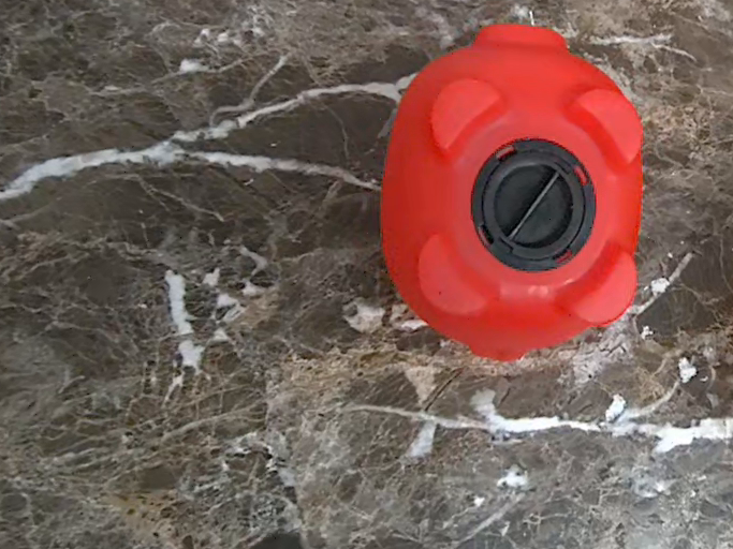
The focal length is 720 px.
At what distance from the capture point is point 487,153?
0.246 metres

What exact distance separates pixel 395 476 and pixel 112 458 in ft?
0.347

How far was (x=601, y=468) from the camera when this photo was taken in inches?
12.57

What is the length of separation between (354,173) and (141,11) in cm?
12.0

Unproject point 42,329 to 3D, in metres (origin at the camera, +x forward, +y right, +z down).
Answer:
(0.342, -0.118, 0.017)

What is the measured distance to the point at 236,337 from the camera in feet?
1.108

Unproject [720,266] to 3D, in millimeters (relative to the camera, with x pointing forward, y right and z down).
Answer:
(334, 175, -1)

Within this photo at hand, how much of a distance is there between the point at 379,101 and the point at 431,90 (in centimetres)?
11.0

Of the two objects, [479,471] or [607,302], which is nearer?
[607,302]

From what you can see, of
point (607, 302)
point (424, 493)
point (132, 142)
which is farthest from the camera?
point (132, 142)

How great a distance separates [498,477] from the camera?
321 millimetres

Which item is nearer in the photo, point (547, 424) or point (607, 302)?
point (607, 302)

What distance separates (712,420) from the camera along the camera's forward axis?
1.050 ft

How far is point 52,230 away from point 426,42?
0.175 m

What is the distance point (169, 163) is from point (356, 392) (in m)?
0.125

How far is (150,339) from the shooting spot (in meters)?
0.339

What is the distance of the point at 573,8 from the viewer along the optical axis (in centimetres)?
36.4

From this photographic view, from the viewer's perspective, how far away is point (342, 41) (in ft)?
1.193

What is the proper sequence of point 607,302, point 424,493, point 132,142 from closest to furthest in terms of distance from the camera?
point 607,302, point 424,493, point 132,142

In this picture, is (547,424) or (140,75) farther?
(140,75)

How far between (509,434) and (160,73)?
0.218 meters

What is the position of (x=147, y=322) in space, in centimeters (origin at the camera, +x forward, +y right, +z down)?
(34.0, -8.2, 1.5)

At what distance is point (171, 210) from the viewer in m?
0.349
